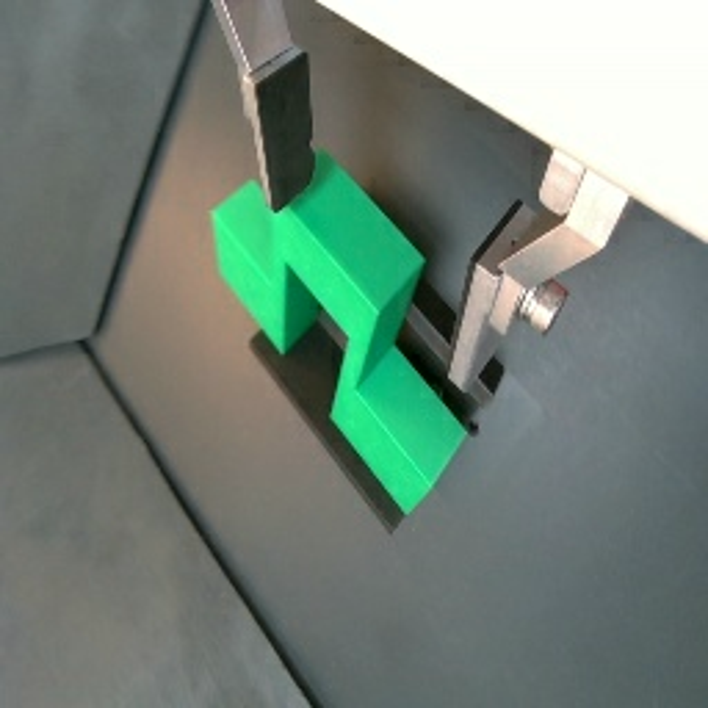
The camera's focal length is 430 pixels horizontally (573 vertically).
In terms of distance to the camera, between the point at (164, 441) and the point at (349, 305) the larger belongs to the point at (164, 441).
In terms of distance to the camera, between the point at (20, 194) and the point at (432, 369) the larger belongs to the point at (20, 194).
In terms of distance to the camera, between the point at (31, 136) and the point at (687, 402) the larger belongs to the point at (31, 136).
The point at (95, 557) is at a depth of 0.33 meters.
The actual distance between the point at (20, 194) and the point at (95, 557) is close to 0.21 meters.
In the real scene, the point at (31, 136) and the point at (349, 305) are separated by 0.27 meters, point to point.
